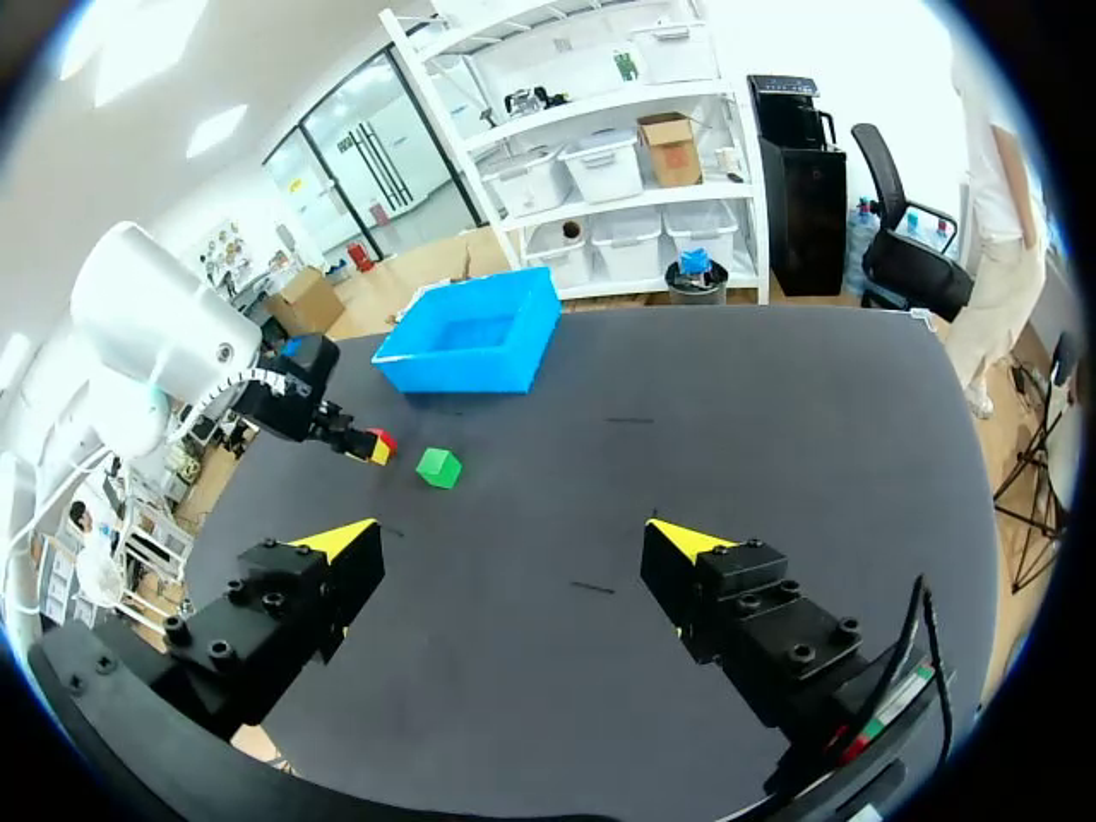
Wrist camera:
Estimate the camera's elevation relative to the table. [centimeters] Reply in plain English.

The lens's height over the table is 27.2 centimetres.

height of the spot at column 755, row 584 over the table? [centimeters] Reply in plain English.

Relative to the table, the height of the spot at column 755, row 584 is 18.5 centimetres.

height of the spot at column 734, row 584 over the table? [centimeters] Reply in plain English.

Measured up from the table, the spot at column 734, row 584 is at 18.8 centimetres.

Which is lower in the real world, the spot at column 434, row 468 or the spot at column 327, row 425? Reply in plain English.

Of the spot at column 434, row 468 and the spot at column 327, row 425, the spot at column 434, row 468 is lower.

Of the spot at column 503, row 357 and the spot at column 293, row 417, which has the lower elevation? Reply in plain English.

The one that's lower is the spot at column 503, row 357.

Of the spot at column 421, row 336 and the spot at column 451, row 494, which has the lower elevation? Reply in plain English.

The one that's lower is the spot at column 451, row 494.

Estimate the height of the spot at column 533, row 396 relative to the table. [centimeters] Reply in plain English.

Relative to the table, the height of the spot at column 533, row 396 is 0.0 centimetres.

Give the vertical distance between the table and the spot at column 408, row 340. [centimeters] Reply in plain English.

Measured up from the table, the spot at column 408, row 340 is at 4.5 centimetres.

